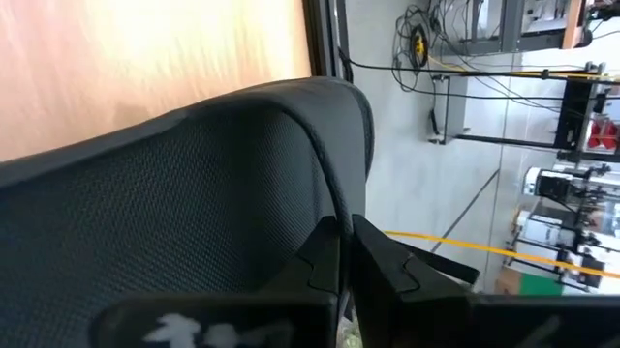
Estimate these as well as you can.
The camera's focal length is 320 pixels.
How far away does the spot at (429, 159) sit from the point where this was shot?
About 2.57 m.

How far away does the spot at (404, 228) sit from the point where this was shot?
About 2.46 m.

How far away does the spot at (489, 20) sit from the point where this was shot?
About 2.19 m.

